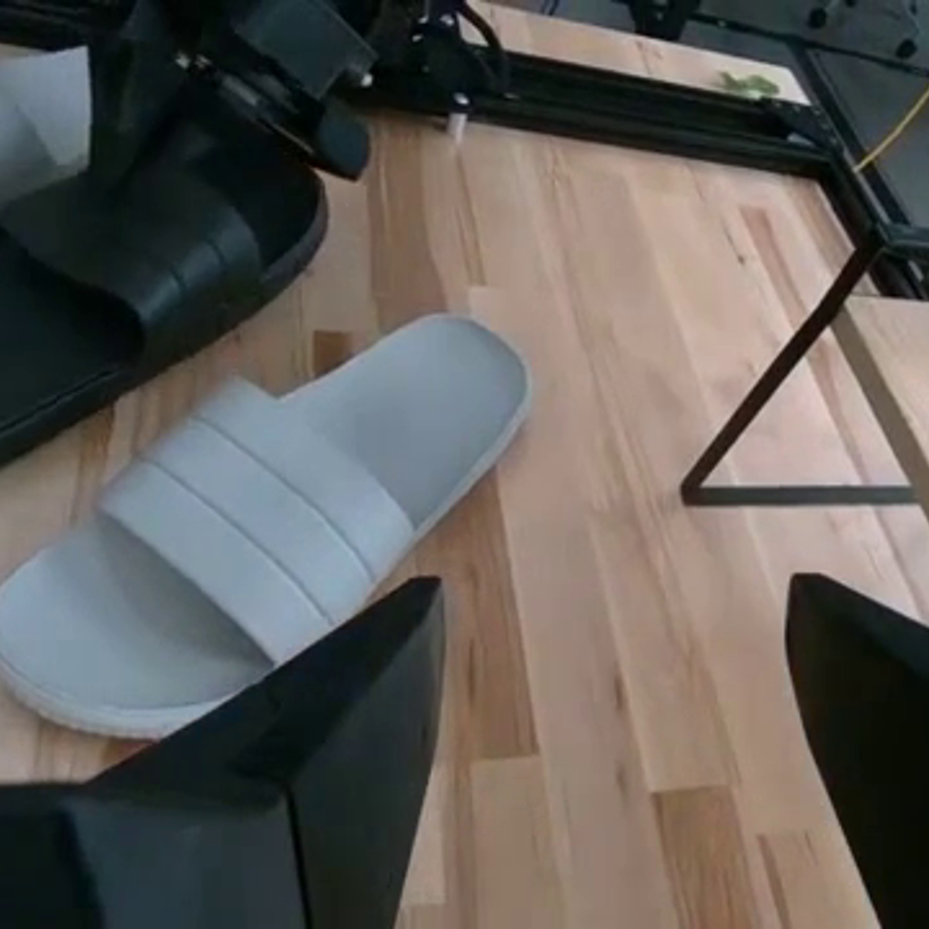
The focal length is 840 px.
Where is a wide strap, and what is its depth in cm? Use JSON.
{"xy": [264, 514], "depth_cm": 30.2}
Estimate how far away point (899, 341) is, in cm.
31.9
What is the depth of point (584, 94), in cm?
63.6
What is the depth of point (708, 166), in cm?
65.6
